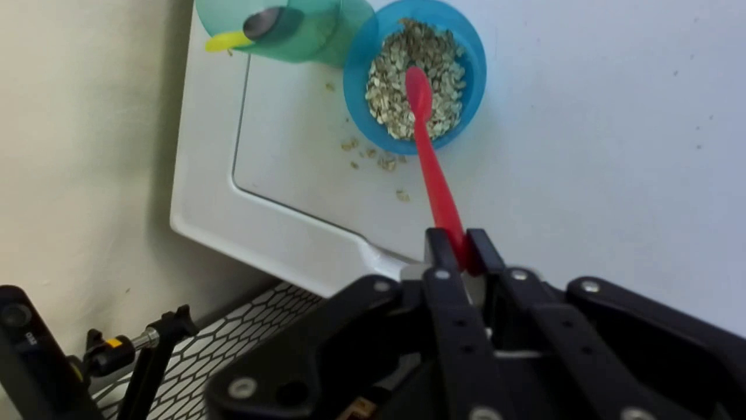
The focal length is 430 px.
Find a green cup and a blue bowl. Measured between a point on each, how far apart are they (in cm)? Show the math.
Green cup: at (294, 31), depth ≈ 27.9 cm
Blue bowl: at (361, 57), depth ≈ 35.8 cm
Difference in the image plane ≈ 4.3 cm
Depth difference = 35.8 − 27.9 = 7.9 cm
Distance = √(difference in the image plane² + depth difference²) = √(4.3² + 7.9²) = 9.0 cm
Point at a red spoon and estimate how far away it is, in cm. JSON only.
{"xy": [446, 217], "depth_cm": 17.2}
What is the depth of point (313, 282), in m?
0.464
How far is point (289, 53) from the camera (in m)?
0.302
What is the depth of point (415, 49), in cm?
36.4
